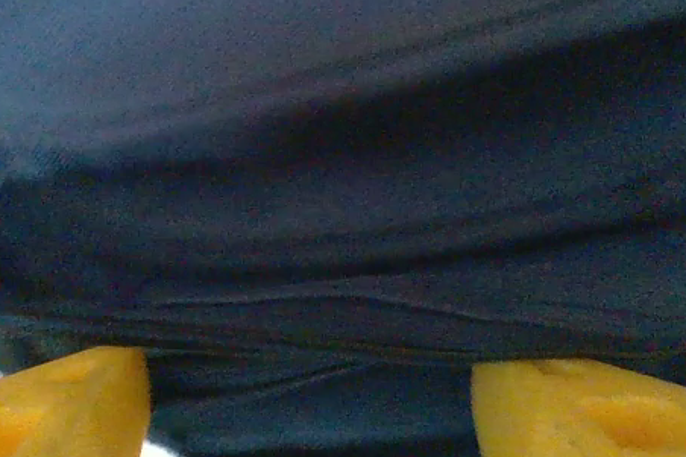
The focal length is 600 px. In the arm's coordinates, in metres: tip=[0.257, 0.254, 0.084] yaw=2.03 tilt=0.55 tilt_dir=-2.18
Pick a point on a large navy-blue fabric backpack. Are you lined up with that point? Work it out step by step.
Large navy-blue fabric backpack: at (311, 55)
Going straight down, the gripper lands at: (308, 373)
Gap right in the image ~ 0.004 m
Gap up in the image ~ 0.047 m
Image right, in the arm's axes = (cos(yaw), sin(yaw)) = (cos(2.03), sin(2.03)) = (-0.443, 0.896)
Image up, in the arm's axes = (-sin(yaw), cos(yaw)) = (-0.896, -0.443)
Move = gap right * image right + gap up * image up = 0.004 * (-0.443, 0.896) + 0.047 * (-0.896, -0.443) = (-0.044, -0.017) m
Goal = tip + move = (0.257, 0.254) + (-0.044, -0.017) = (0.213, 0.237) m
Distance to move = sqrt((-0.044)**2 + (-0.017)**2) = 0.047 m
Lined up (within 0.02 m)? 0.047 >= 0.02, so no
